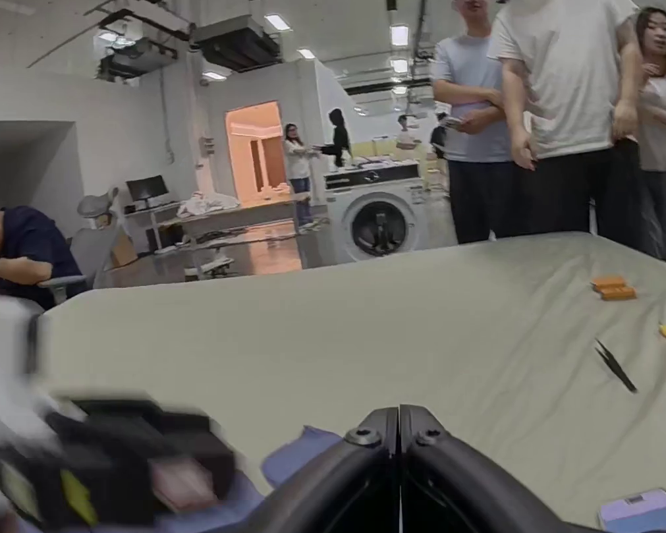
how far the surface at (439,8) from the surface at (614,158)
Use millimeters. 8704 mm
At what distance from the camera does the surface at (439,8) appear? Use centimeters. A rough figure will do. 730 cm
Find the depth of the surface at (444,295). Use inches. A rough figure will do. 31 in
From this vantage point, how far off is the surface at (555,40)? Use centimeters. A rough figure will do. 94 cm
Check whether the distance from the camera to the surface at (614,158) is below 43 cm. no
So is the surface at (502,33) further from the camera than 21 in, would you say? yes
